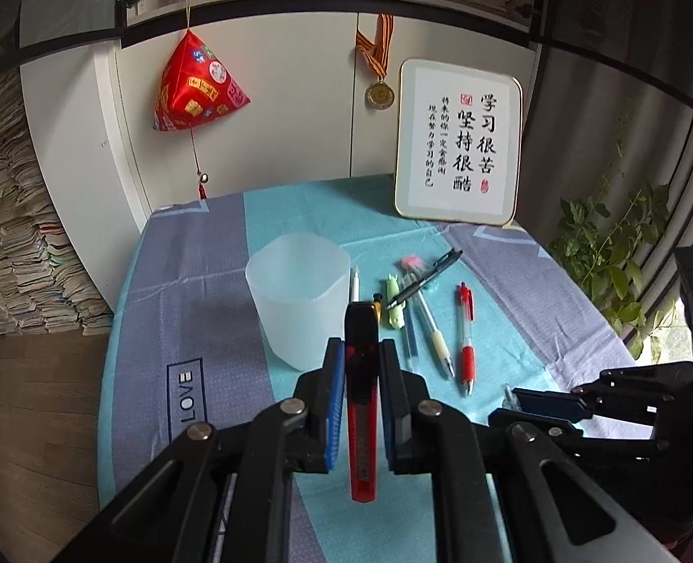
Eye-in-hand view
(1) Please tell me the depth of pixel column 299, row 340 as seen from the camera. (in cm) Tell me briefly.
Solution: Along the camera's viewing axis, pixel column 299, row 340 is 22.6 cm out.
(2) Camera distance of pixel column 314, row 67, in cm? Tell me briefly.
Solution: From the viewpoint of this photo, pixel column 314, row 67 is 51.9 cm away.
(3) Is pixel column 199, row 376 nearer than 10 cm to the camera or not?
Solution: No
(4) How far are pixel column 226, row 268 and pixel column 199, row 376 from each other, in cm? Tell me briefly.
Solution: Taking depth into account, pixel column 226, row 268 and pixel column 199, row 376 are 14.2 cm apart.
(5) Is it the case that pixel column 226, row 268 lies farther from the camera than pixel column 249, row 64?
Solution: No
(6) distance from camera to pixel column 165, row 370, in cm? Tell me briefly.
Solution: The z-distance from the camera to pixel column 165, row 370 is 24.6 cm.
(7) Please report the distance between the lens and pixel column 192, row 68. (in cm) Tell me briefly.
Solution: Measured from the camera, pixel column 192, row 68 is 37.7 cm away.
